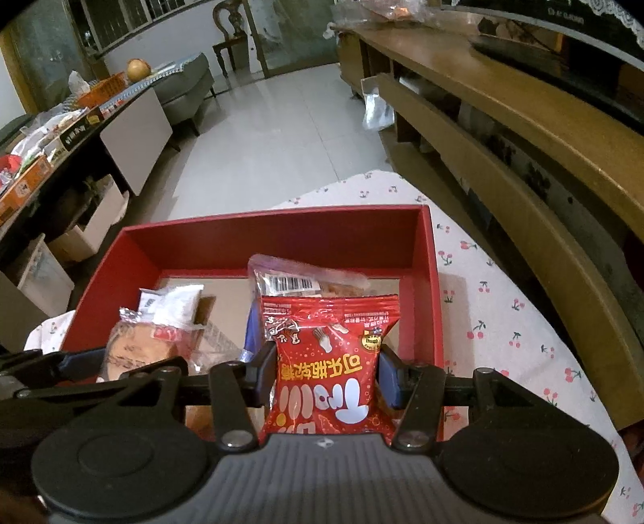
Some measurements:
The red candy packet located at (326, 363) is at a depth of 5.2 in.
The long wooden TV cabinet located at (523, 133) lies at roughly 7.1 in from the camera.
The distance from the camera to the dark side table located at (82, 160) is 25.0 in.
Measured from the camera, the box located at (282, 230) is 9.0 in away.
In the comparison between the grey sofa located at (189, 89) and the spot at (475, 384), the closer to the camera is the spot at (475, 384).
